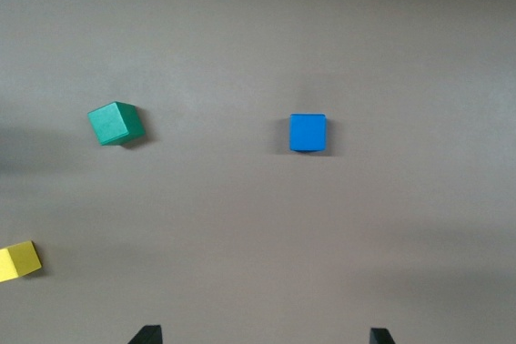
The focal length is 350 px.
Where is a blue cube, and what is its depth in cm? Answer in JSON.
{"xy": [306, 126], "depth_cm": 48.1}
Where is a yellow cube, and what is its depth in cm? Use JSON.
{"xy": [19, 258], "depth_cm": 57.0}
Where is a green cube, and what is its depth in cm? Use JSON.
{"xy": [116, 124], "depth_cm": 50.1}
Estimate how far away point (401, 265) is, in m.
0.563
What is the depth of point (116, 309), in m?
0.610
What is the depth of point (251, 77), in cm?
52.6
